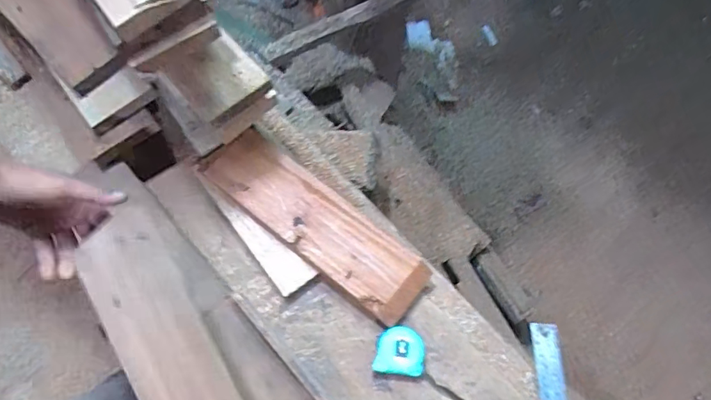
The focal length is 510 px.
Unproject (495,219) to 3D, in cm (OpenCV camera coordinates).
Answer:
(48.8, 6.9, 176.1)

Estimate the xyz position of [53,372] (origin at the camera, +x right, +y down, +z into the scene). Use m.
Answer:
(-0.796, 0.454, 1.341)

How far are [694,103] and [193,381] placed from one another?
217.3cm

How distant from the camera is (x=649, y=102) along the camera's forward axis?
6.395 feet

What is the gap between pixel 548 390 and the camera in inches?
28.59

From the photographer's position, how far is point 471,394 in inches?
28.03

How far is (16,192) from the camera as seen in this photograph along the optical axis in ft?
1.686

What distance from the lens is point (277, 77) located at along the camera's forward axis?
1.176 m

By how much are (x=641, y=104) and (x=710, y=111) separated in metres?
0.282

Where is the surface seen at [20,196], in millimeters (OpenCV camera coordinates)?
(-339, -3, 516)

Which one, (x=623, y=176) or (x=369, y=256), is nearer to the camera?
(x=369, y=256)

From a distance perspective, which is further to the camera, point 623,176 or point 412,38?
point 412,38

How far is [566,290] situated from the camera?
1.673 meters

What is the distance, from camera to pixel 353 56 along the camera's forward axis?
143.6 centimetres

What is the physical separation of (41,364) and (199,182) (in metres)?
0.906

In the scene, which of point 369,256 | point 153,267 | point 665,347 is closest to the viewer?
point 153,267

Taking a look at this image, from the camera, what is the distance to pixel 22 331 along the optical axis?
1.428 meters

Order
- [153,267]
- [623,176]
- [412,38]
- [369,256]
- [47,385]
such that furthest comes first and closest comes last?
[412,38] → [623,176] → [47,385] → [369,256] → [153,267]

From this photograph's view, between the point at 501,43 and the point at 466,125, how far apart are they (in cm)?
39.8

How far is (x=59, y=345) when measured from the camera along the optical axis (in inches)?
55.05

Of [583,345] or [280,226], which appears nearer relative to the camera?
[280,226]

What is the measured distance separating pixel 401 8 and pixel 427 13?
76.6cm

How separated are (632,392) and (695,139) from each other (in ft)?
3.288
